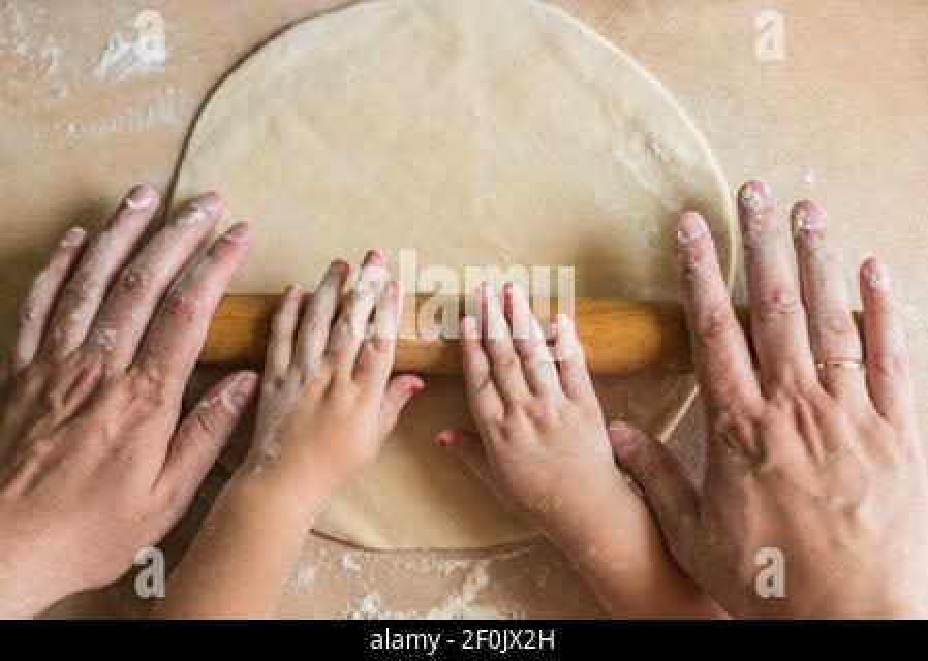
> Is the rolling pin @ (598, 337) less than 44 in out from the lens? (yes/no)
Yes.
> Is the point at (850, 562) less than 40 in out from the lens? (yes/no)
Yes.
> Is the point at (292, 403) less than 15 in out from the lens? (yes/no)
No.
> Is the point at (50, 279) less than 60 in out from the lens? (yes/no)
Yes.
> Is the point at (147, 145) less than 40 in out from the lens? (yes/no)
Yes.
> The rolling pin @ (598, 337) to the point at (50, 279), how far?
Best guess: 25.0 cm.
